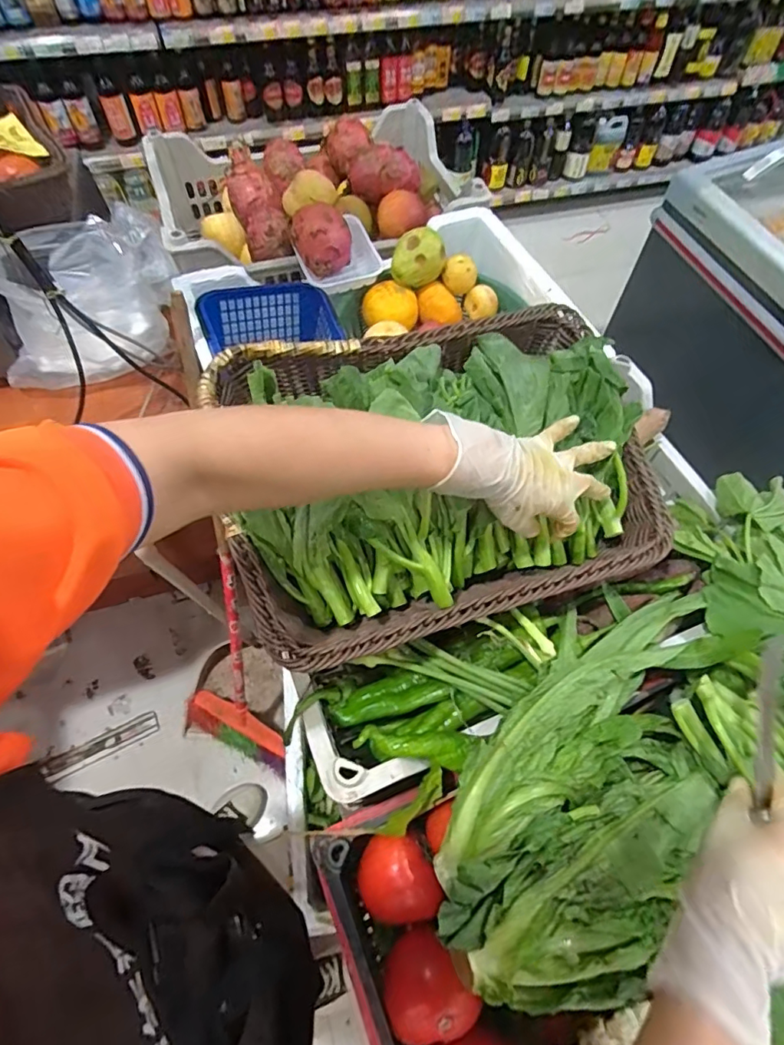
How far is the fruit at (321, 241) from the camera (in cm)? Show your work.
Opposite edges: (320, 202), (320, 280)
True size ≈ 11.5 cm
Size in the image = 280 - 202 = 78 px
Focal length ≈ 520 px
Distance from the camera = focal length * true size / size in the image = 520 * 11.5 / 78 = 76.7 cm
